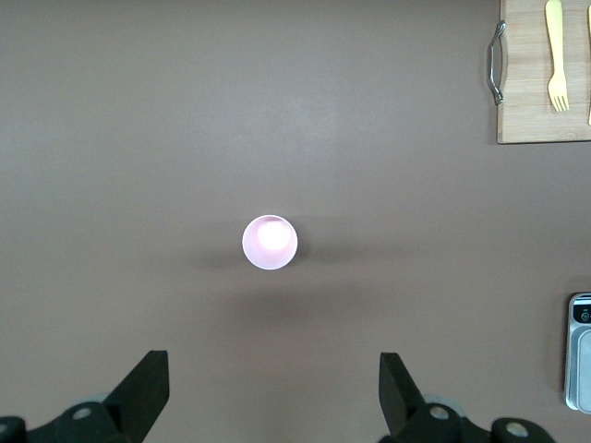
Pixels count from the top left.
In this picture, how far from the camera is the point at (274,383), in cm? about 61.3 cm
Can you see whether the point at (389,378) or the point at (362,245) is farther from the camera? the point at (362,245)
Quick one: depth of the point at (223,310), in cm? about 59.5 cm
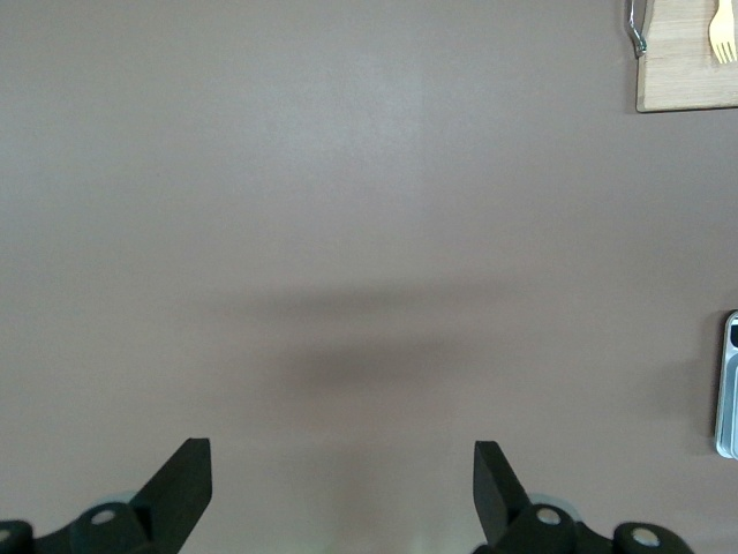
In this picture, how far from the camera is the point at (615,38), in cm? about 50.2 cm
Quick one: depth of the point at (575,388), in cm? about 58.9 cm
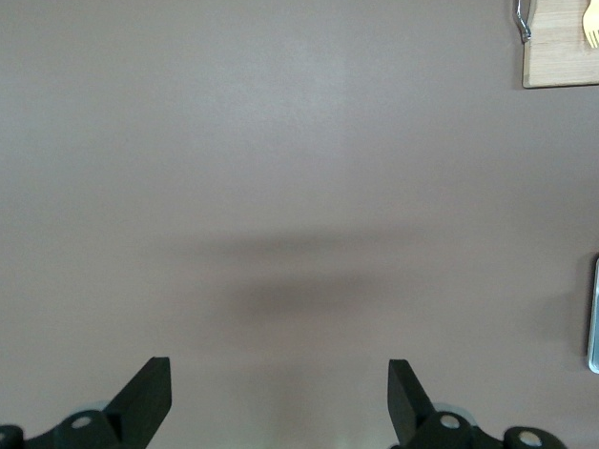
In this picture, how far from the camera is the point at (396,207), in cm? about 55.2 cm
Quick one: depth of the point at (569,372), in cm? about 60.3 cm
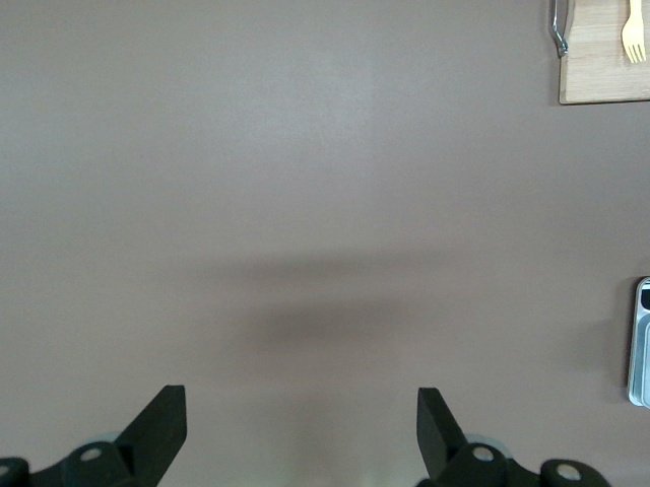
In this picture, how far from the camera is the point at (275,315), in cm? about 58.2 cm
Quick one: depth of the point at (593,146), in cm? about 53.7 cm
